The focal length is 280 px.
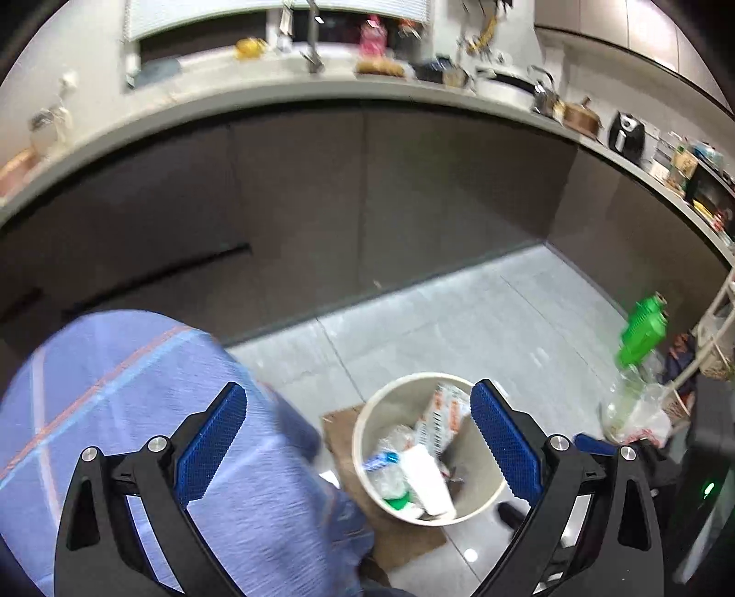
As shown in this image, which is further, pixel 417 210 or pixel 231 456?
pixel 417 210

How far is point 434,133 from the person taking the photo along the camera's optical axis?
707mm

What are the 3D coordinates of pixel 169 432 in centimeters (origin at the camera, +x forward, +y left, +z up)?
(18.9, 16.7, -10.7)

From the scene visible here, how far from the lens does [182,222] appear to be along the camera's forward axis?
564mm

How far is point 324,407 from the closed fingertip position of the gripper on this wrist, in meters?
0.742

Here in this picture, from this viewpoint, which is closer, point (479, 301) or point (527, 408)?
point (527, 408)

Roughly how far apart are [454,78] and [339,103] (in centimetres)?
62.6

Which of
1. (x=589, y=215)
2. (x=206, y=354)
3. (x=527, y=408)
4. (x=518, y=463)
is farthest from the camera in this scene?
(x=589, y=215)

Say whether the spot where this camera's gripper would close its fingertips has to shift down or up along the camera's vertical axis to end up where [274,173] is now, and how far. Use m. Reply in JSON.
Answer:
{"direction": "up", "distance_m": 0.363}

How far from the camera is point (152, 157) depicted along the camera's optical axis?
419mm

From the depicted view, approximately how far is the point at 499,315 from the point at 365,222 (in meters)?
0.696

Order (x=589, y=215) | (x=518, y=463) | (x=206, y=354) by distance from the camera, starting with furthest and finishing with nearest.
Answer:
(x=589, y=215) > (x=206, y=354) > (x=518, y=463)

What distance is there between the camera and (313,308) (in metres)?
0.999

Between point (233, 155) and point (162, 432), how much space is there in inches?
22.75

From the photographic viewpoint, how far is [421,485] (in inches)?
13.55

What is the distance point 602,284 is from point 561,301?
0.423 meters

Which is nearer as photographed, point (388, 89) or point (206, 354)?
point (206, 354)

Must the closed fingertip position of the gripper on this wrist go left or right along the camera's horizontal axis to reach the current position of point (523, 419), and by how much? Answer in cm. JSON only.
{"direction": "right", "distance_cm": 5.6}

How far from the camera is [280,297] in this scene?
88.7 cm

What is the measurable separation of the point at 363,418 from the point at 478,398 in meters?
0.232

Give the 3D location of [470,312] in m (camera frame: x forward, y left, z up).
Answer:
(1.108, -0.453, -0.010)

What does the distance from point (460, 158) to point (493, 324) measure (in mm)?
657

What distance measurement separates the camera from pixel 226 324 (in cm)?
84.9

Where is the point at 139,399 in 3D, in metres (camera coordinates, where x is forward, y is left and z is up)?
(0.204, 0.217, -0.088)

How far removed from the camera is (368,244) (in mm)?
910

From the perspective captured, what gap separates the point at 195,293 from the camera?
2.342 ft

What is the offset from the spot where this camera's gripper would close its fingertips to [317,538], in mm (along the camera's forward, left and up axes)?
(19, 30, -127)
